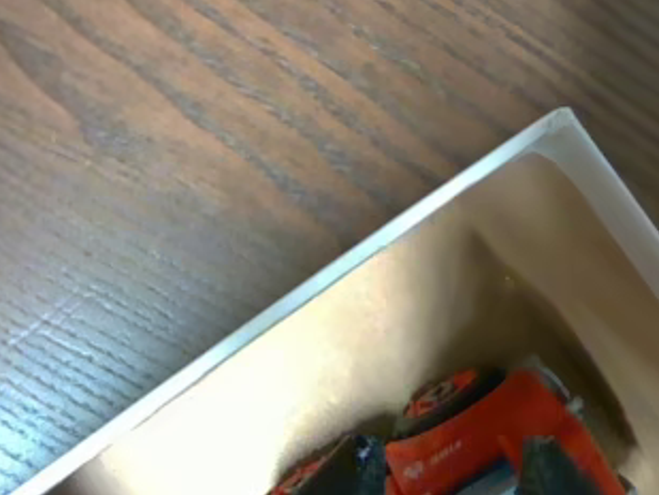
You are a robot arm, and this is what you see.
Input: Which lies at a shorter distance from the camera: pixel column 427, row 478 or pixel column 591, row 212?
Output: pixel column 427, row 478
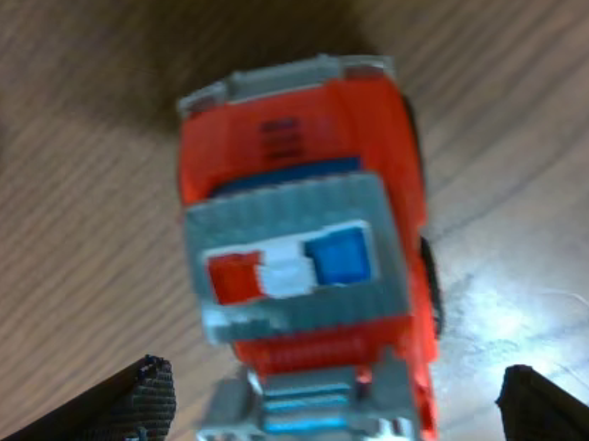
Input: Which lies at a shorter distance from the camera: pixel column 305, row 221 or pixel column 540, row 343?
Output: pixel column 305, row 221
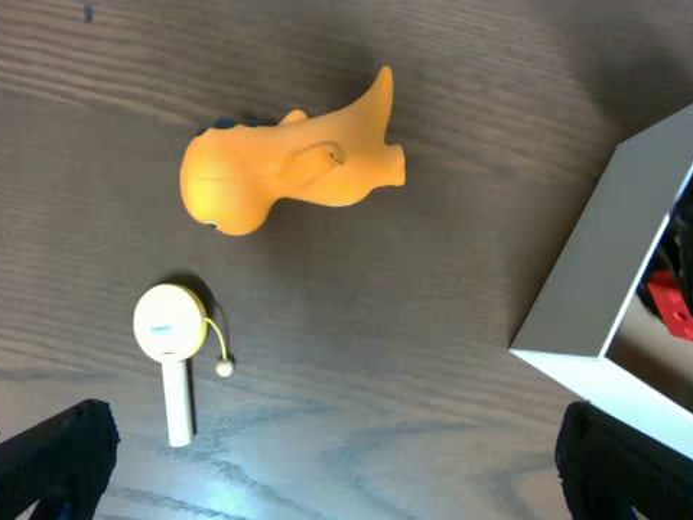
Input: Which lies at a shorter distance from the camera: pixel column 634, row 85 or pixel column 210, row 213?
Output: pixel column 210, row 213
